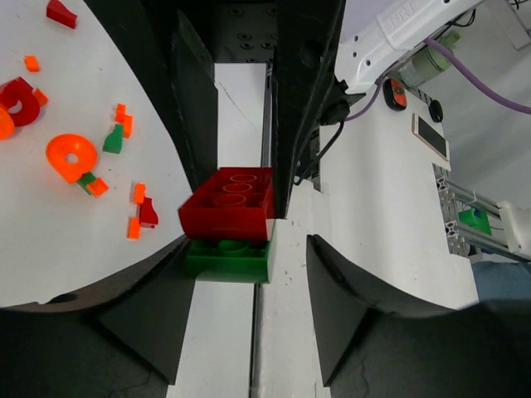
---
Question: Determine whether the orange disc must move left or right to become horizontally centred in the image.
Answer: right

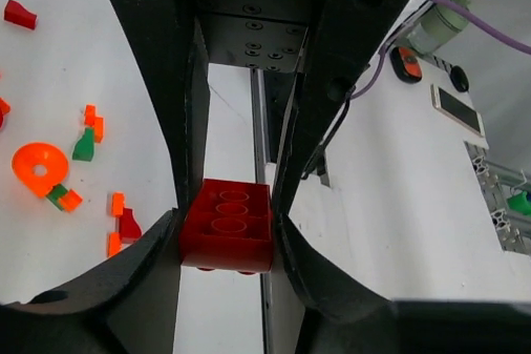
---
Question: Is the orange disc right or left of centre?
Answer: left

